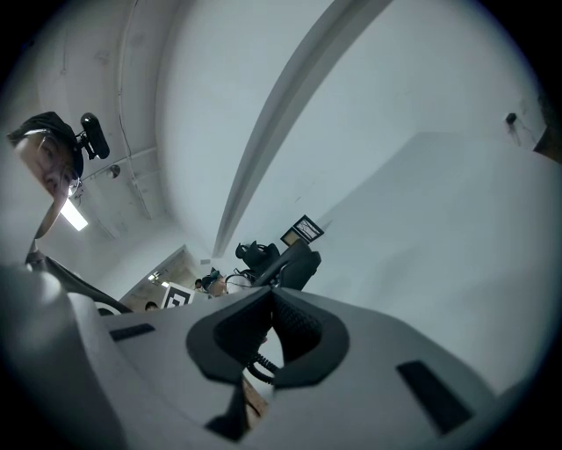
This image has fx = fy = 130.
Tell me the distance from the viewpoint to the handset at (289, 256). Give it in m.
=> Roughly 0.191 metres
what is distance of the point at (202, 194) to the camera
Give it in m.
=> Roughly 1.322 metres
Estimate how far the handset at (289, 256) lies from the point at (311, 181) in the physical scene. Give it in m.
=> Roughly 0.759 metres
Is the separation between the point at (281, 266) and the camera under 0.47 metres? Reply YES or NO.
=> YES
